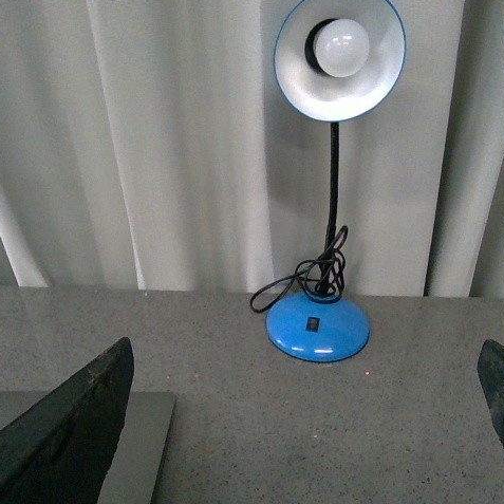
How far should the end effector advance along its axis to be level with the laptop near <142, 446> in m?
roughly 0.181 metres

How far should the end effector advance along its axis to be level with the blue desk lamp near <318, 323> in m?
roughly 0.341 metres

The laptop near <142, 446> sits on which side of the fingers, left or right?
left

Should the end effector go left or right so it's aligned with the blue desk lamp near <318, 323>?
right

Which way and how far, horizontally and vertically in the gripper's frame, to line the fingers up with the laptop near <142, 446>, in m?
left: 0.126 metres / down: 0.291 metres

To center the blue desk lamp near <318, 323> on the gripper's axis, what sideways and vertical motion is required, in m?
right: 0.060 metres / down: 0.271 metres

